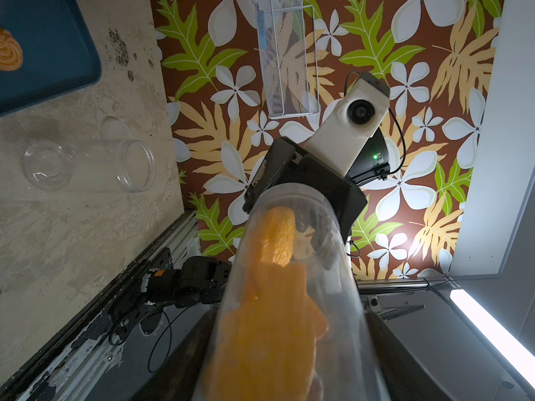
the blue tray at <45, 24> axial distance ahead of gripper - 11.3in
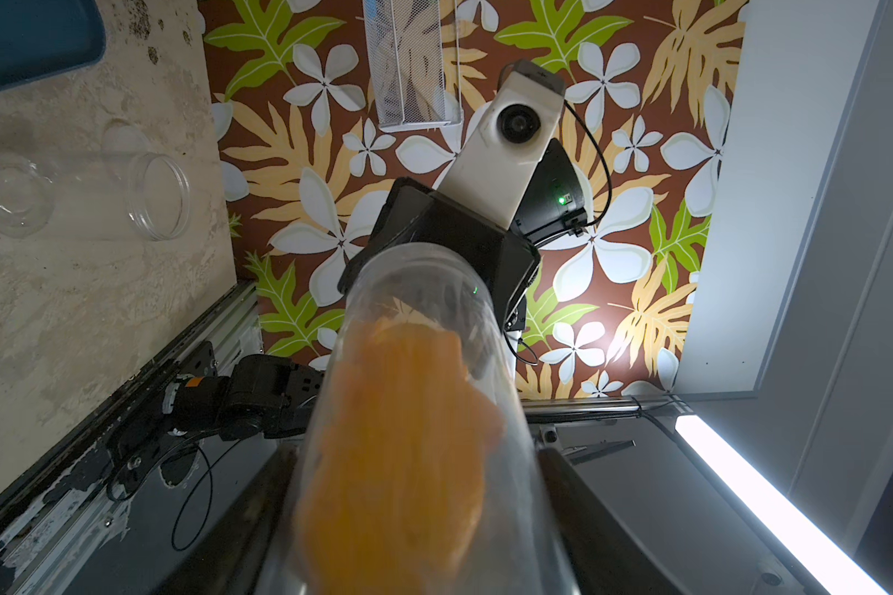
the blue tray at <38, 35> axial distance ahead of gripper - 11.4in
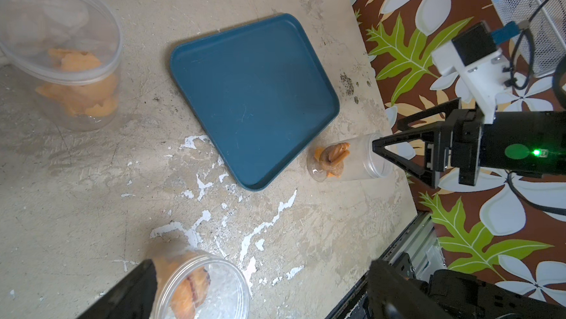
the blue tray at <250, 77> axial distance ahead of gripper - 12.3in
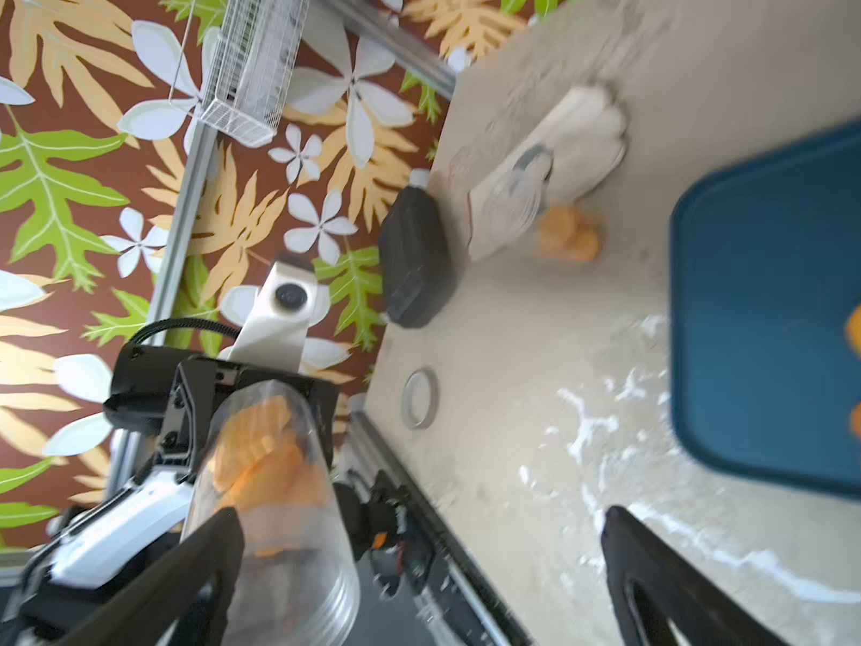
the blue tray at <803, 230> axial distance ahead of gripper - 7.5in
